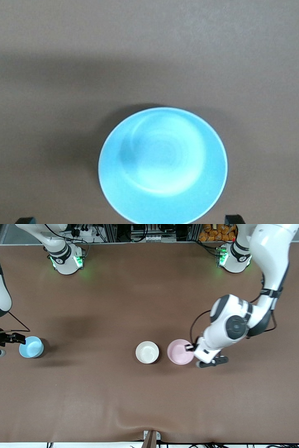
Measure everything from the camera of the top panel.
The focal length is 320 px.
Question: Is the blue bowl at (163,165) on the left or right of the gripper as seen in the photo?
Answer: right

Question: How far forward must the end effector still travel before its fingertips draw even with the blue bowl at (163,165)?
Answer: 7.0 in

